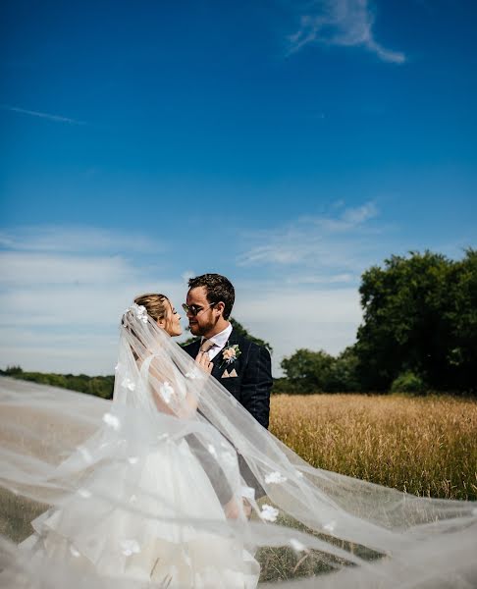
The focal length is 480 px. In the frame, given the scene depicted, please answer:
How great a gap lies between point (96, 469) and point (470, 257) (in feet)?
114

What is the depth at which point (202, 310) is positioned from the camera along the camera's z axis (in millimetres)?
4328

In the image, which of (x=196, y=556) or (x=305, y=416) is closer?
(x=196, y=556)

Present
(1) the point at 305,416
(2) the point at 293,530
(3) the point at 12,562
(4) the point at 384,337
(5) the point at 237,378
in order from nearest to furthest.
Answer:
(3) the point at 12,562 < (2) the point at 293,530 < (5) the point at 237,378 < (1) the point at 305,416 < (4) the point at 384,337

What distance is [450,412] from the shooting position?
11.0 m

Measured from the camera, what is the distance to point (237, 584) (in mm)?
3240

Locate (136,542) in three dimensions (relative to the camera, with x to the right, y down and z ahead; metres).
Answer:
(-0.66, 1.60, 3.13)

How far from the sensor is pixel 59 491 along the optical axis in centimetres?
323

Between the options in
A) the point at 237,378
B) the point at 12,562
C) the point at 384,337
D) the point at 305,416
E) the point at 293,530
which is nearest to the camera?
the point at 12,562

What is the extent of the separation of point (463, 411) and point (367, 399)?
11672 millimetres

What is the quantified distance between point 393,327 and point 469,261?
6.88 m

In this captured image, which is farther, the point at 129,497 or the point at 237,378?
the point at 237,378

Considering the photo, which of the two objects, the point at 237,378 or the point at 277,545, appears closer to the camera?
the point at 277,545

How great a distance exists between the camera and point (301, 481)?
3768 millimetres

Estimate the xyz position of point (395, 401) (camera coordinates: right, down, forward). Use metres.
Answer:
(6.05, 4.16, 18.72)

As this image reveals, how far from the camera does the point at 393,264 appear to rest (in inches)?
1683

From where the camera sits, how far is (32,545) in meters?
3.20

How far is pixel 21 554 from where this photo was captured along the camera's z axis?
9.43ft

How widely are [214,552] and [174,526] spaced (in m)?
0.32

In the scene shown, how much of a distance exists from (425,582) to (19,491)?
2781 millimetres

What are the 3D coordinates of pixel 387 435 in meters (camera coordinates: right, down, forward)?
(2.31, 2.18, 7.51)

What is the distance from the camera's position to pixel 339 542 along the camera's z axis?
3.63m

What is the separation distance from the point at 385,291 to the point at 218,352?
124 ft
